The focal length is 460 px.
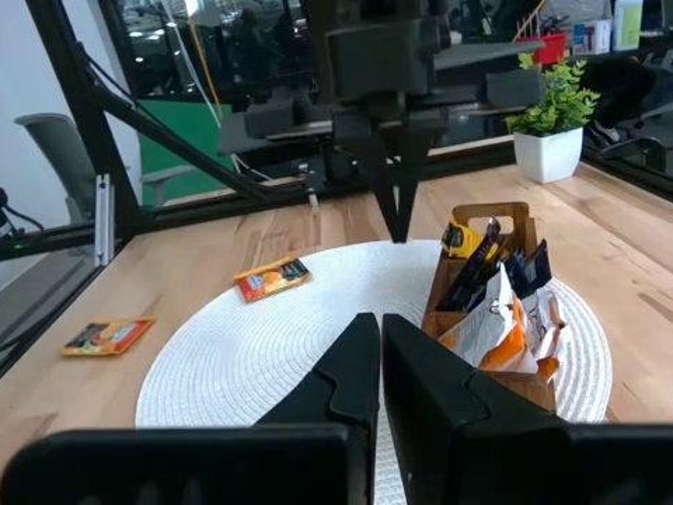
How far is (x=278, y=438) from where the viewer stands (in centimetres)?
3.5

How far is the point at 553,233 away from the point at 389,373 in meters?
0.464

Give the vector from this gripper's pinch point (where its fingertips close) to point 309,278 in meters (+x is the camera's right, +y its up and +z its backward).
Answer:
(-0.042, -0.010, -0.395)

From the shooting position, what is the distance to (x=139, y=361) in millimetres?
420

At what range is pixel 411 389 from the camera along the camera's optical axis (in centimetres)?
7.8

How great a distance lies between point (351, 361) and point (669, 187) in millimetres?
605

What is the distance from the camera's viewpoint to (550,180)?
63.3 cm

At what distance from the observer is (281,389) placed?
34.6 centimetres

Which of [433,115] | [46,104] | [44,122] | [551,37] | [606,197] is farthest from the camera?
[46,104]

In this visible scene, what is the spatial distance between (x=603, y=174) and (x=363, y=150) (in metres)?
0.493

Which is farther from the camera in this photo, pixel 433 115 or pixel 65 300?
pixel 65 300

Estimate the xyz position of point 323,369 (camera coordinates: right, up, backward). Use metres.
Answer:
(-0.002, -0.019, -0.075)

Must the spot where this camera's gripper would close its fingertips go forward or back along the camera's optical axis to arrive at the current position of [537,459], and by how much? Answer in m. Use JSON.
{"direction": "back", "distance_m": 0.069}

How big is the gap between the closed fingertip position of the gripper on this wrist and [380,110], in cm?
18.7

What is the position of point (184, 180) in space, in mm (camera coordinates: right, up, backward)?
(-674, 320, -2025)

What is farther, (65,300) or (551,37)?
(551,37)

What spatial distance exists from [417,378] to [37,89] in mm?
3618

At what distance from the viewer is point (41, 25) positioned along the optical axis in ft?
2.029

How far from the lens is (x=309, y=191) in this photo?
746 mm

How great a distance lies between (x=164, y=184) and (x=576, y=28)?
2058 millimetres

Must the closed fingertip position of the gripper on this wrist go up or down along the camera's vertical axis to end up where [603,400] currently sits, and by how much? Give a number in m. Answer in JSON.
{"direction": "down", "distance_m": 0.073}

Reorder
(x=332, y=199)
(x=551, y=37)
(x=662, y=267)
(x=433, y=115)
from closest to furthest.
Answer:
(x=433, y=115) < (x=662, y=267) < (x=332, y=199) < (x=551, y=37)

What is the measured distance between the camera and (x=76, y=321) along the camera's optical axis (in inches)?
20.31

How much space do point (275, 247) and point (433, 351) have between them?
0.535 metres

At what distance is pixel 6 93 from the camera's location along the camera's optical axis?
2724 mm

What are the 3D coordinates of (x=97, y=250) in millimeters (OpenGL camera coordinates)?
(-354, 3, -675)

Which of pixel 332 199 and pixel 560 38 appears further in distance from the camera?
pixel 560 38
